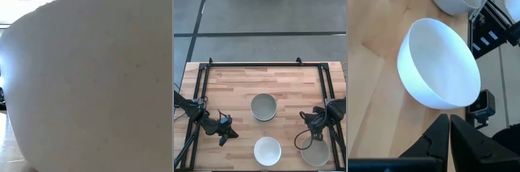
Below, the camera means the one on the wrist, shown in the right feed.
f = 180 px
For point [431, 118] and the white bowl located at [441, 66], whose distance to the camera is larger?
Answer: the white bowl located at [441, 66]
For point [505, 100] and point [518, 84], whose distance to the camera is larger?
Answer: point [518, 84]
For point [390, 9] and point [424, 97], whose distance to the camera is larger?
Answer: point [390, 9]
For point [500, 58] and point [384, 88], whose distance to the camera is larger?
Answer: point [500, 58]
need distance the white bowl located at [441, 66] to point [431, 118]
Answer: roughly 11.5cm
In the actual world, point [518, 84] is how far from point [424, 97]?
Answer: roughly 232.0cm
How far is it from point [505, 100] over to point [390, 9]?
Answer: roughly 182.9cm
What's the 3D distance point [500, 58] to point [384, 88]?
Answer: roughly 220.4cm
